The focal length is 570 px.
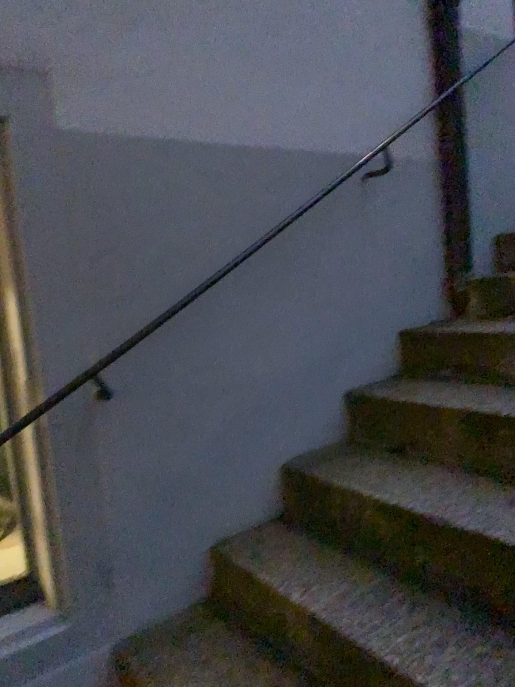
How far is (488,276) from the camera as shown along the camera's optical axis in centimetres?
236

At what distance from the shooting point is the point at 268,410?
191cm

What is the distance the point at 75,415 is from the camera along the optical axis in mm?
1511

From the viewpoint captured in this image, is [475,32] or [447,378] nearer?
[447,378]

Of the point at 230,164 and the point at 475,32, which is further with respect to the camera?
the point at 475,32

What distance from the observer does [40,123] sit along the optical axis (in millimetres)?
1457

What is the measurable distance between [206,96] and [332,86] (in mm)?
569

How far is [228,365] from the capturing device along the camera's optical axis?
181cm

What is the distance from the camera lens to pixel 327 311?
208 cm

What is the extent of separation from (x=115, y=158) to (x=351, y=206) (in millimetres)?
949

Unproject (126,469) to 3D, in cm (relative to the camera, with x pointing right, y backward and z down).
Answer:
(-37, -160, 37)

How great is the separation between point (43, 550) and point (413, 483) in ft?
3.39

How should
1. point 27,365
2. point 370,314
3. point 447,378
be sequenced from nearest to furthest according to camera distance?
point 27,365, point 447,378, point 370,314

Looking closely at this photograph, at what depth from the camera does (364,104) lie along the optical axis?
2193 millimetres

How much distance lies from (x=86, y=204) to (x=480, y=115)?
185 cm

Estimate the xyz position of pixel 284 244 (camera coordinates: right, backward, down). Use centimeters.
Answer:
(10, -196, -31)

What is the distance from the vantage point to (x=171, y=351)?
168cm

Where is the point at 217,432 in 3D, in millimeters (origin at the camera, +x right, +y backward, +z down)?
(-122, -1791, 301)

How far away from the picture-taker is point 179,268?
66.7 inches

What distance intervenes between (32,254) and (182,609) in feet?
3.63

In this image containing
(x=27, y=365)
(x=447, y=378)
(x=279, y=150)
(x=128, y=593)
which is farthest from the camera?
(x=447, y=378)

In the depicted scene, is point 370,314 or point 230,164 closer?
point 230,164

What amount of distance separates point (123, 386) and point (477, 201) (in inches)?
70.6
